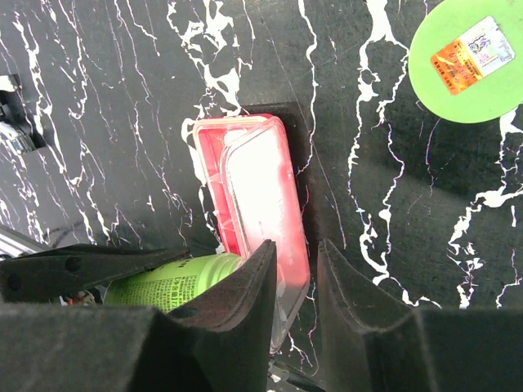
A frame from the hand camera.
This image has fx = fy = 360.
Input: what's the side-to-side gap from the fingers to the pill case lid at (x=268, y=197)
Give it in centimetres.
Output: 1.6 cm to the left
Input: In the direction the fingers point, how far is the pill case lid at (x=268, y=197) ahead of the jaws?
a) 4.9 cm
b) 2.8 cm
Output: a
